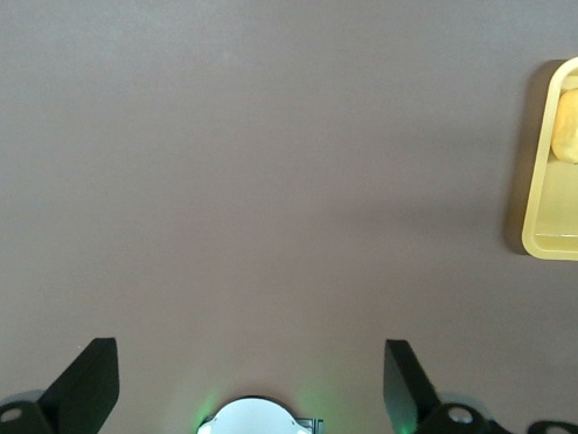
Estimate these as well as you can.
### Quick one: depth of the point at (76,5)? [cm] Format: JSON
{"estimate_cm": 56.3}

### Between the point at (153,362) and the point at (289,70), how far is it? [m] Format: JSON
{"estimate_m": 0.492}

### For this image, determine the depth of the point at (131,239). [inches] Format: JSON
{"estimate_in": 25.9}

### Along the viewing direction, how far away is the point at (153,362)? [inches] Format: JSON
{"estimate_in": 28.4}

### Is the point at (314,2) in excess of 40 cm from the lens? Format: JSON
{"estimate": true}

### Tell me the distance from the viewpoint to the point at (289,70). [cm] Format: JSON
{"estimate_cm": 57.5}

